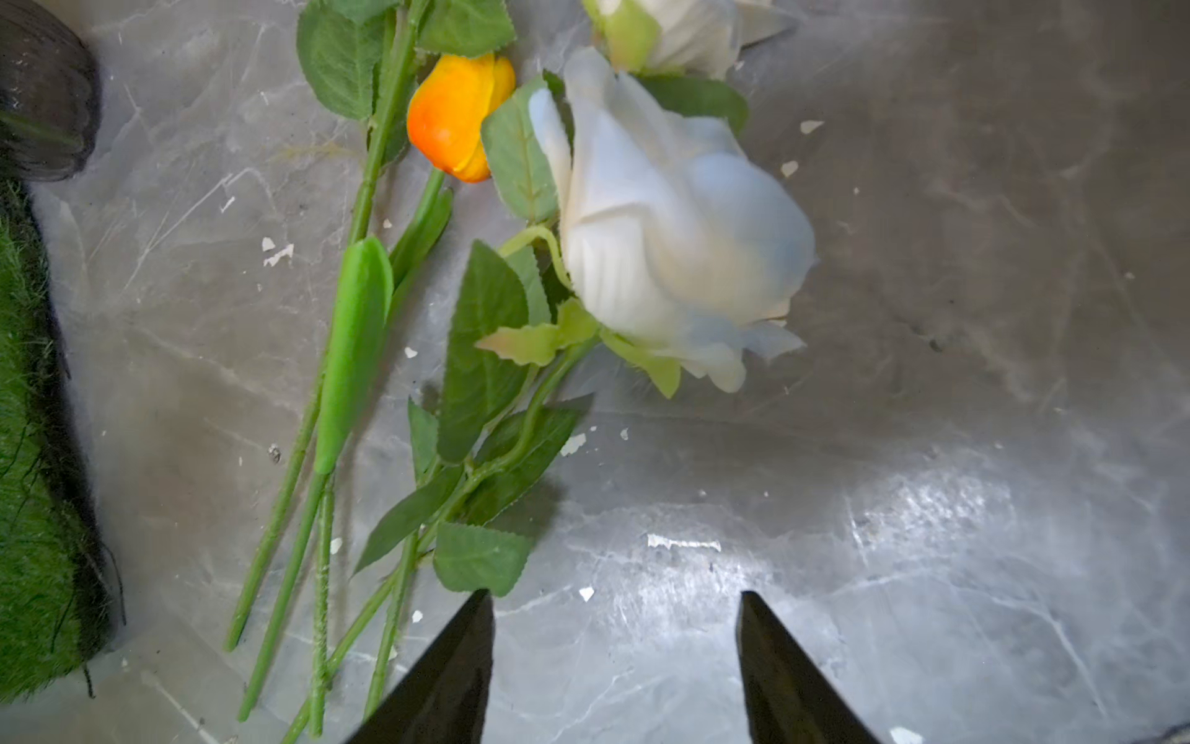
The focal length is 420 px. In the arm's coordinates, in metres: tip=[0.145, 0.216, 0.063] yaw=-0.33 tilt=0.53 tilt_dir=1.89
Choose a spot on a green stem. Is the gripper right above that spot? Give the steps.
Green stem: pixel (320, 487)
Spot straight below the gripper: (669, 511)
Gap right in the picture ~ -0.170 m
Gap up in the picture ~ -0.006 m (measured in the arm's xy plane; from this camera angle, the point appears above the landing spot)
Picture right, in the arm's axes = (cos(yaw), sin(yaw)) = (cos(-0.33), sin(-0.33)) = (0.946, -0.324)
Picture up, in the arm's axes = (-sin(yaw), cos(yaw)) = (0.324, 0.946)
Move = gap right * picture right + gap up * picture up = -0.170 * (0.946, -0.324) + (-0.006) * (0.324, 0.946) = (-0.163, 0.049) m
Goal = tip + move = (0.145, 0.216) + (-0.163, 0.049) = (-0.018, 0.265) m
Length of the move = sqrt((-0.163)**2 + 0.049**2) = 0.170 m
Lined up (within 0.02 m)? 0.170 >= 0.02, so no
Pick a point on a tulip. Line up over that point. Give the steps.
Tulip: pixel (465, 88)
Spot straight below the gripper: (669, 511)
Gap right in the picture ~ -0.069 m
Gap up in the picture ~ 0.141 m
Picture right, in the arm's axes = (cos(yaw), sin(yaw)) = (cos(-0.33), sin(-0.33)) = (0.946, -0.324)
Picture up, in the arm's axes = (-sin(yaw), cos(yaw)) = (0.324, 0.946)
Move = gap right * picture right + gap up * picture up = -0.069 * (0.946, -0.324) + 0.141 * (0.324, 0.946) = (-0.020, 0.156) m
Goal = tip + move = (0.145, 0.216) + (-0.020, 0.156) = (0.125, 0.372) m
Length of the move = sqrt((-0.020)**2 + 0.156**2) = 0.157 m
Lined up to begin with (within 0.02 m)? 0.157 >= 0.02, so no
